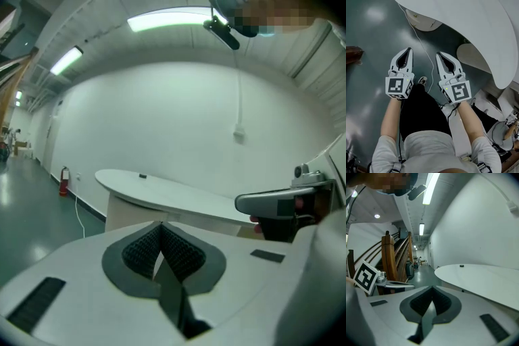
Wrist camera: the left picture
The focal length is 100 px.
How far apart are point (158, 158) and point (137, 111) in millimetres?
567

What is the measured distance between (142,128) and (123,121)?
253 mm

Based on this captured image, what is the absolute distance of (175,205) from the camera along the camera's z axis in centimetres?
30.1

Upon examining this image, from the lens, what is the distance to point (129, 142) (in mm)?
942

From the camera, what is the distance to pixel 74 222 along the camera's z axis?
73.9 centimetres

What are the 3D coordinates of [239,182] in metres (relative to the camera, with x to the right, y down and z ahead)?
(0.559, 0.076, 0.794)

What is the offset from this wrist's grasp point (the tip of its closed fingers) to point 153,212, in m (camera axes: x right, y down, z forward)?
(-0.057, 0.082, 0.217)

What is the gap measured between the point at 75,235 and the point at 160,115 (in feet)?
4.64

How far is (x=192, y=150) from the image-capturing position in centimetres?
85.3

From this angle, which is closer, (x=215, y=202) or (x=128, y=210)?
(x=128, y=210)

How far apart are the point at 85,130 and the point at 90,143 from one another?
275 mm

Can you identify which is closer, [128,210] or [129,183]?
[128,210]

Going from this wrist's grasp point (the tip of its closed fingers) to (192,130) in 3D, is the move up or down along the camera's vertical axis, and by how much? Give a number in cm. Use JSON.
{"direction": "up", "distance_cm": 41.9}

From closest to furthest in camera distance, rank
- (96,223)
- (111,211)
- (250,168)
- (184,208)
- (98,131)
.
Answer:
(184,208) < (111,211) < (250,168) < (96,223) < (98,131)

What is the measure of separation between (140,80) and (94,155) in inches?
43.11

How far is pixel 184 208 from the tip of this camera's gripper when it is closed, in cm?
19.9

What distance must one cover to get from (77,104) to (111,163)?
1502 millimetres

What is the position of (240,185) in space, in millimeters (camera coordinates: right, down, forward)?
(566, 104, 793)

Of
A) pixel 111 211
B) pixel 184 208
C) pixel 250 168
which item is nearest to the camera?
pixel 184 208

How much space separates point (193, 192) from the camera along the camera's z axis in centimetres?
60.5

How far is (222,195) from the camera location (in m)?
0.82

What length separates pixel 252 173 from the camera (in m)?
0.78

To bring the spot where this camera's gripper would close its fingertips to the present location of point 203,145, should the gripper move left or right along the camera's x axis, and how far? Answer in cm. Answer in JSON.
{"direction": "right", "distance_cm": 26.8}

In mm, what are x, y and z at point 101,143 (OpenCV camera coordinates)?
(-830, -352, 1001)

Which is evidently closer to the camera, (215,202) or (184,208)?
(184,208)

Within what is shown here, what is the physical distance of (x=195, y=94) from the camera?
0.84 m

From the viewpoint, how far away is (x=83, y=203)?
1029 millimetres
